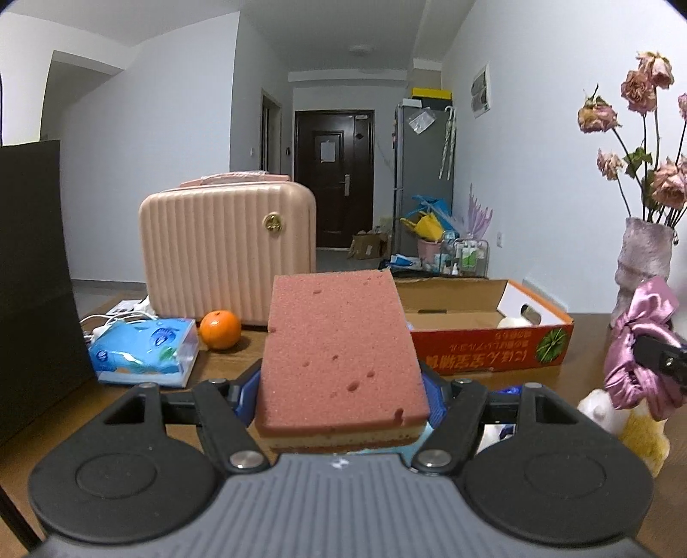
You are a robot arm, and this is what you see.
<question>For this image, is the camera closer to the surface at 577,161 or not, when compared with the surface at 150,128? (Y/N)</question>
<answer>Y</answer>
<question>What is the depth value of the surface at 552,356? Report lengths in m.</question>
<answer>I'd say 0.395 m.</answer>
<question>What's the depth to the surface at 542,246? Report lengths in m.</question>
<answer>1.261 m from the camera.</answer>
